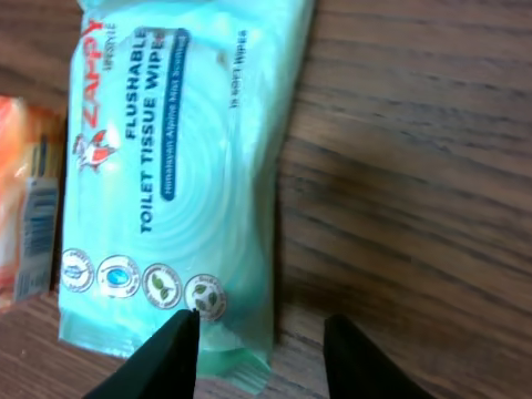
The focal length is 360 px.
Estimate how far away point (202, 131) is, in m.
0.101
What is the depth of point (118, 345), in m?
0.119
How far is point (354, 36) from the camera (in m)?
0.115
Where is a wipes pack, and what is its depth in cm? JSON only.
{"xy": [178, 166], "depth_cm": 10.4}
